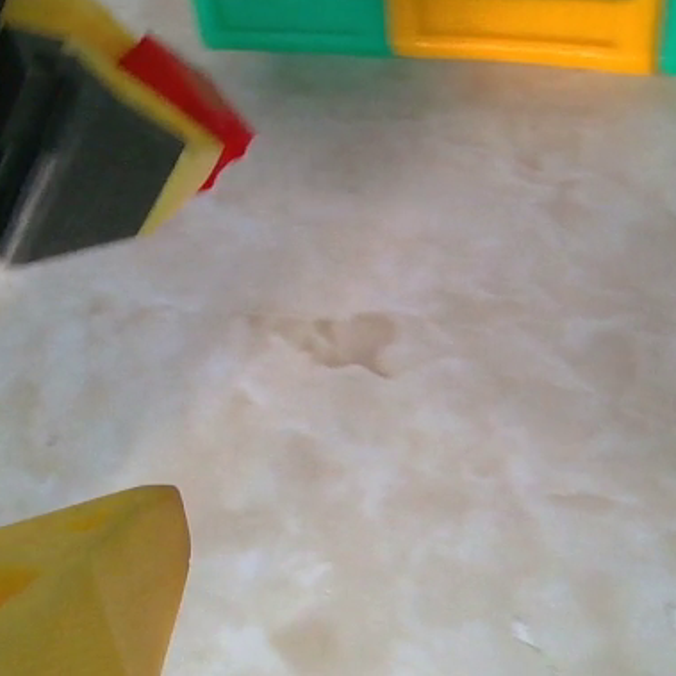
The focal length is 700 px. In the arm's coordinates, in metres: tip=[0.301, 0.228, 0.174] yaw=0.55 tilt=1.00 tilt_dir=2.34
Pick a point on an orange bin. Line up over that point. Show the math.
Orange bin: at (519, 36)
Going straight down, the gripper lands at: (607, 595)
Error right in the picture: about -0.006 m
Error up in the picture: about 0.212 m
Picture right, in the arm's axes = (cos(yaw), sin(yaw)) = (cos(0.55), sin(0.55)) = (0.853, 0.523)
Picture up, in the arm's axes = (-sin(yaw), cos(yaw)) = (-0.523, 0.853)
Move = error right * picture right + error up * picture up = -0.006 * (0.853, 0.523) + 0.212 * (-0.523, 0.853) = (-0.116, 0.178) m
Goal = tip + move = (0.301, 0.228) + (-0.116, 0.178) = (0.185, 0.406) m
Distance to move = sqrt((-0.116)^2 + 0.178^2) = 0.212 m
Lined up before moving (within 0.02 m)? 0.212 >= 0.02, so no
